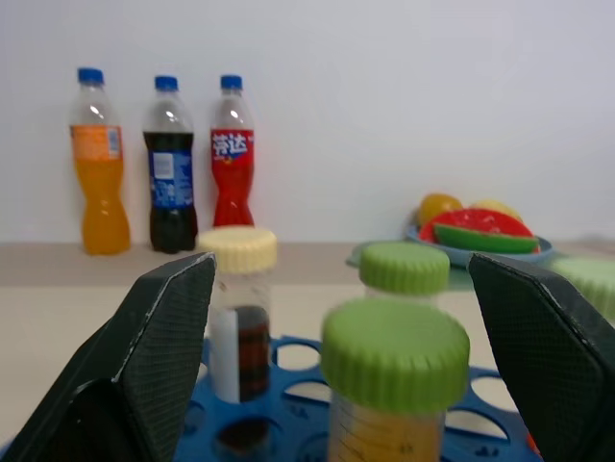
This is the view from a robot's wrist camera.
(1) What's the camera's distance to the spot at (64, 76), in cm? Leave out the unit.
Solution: 51.9
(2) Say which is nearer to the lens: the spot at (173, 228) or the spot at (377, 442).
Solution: spot at (377, 442)
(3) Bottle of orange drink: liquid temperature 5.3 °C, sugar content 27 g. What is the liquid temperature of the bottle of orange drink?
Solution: 5.3 °C
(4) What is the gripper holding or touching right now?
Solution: It doesn't appear to be holding anything; its open fingers are on either side of a green-capped container.
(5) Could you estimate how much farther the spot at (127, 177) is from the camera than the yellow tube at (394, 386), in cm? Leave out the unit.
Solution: 47.7
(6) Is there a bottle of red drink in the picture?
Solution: Yes, there is.
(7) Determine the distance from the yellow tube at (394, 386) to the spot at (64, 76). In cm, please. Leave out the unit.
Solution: 61.4
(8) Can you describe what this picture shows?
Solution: Two black gripper fingers are open around a green-capped container in a blue rack, with other capped containers nearby, and three soda bottles and a plate of fruit-like items near a white wall behind.
